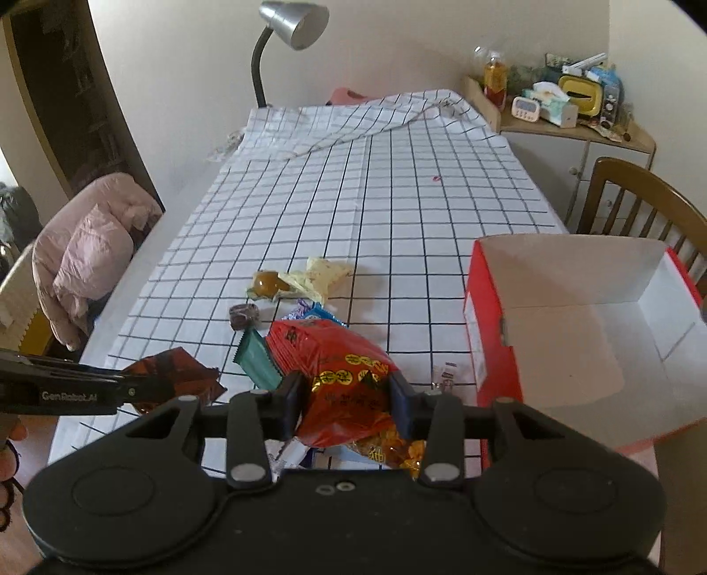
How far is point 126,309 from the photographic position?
0.46 meters

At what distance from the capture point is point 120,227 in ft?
2.90

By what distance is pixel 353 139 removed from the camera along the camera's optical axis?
751 mm

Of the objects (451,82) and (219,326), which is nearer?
(219,326)

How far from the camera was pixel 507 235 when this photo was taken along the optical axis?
292mm

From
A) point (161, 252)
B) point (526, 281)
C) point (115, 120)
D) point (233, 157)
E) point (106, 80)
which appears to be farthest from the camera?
point (115, 120)

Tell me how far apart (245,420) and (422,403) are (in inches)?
2.07

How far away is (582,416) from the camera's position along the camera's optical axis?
26.4 cm

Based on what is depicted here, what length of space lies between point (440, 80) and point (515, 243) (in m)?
0.89

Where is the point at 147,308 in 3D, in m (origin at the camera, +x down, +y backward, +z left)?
(0.012, -0.454, 0.317)

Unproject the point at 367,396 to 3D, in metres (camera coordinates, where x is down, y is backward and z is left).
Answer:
(0.037, -0.126, -0.008)

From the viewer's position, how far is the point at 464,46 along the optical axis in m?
0.76

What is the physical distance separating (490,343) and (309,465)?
196 millimetres

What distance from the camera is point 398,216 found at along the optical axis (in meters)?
0.52

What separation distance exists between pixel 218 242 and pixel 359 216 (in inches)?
9.70

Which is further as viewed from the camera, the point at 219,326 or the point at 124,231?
the point at 124,231

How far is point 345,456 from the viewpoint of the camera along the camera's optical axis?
0.936 feet

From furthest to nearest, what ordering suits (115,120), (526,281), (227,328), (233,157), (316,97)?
(115,120) → (316,97) → (233,157) → (227,328) → (526,281)

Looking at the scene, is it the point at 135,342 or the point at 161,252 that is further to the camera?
the point at 161,252

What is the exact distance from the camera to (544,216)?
475 millimetres

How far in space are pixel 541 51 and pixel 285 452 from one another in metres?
1.28

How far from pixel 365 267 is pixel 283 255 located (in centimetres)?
12.8

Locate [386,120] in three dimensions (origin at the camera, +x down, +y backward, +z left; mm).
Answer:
(-482, -785, -105)
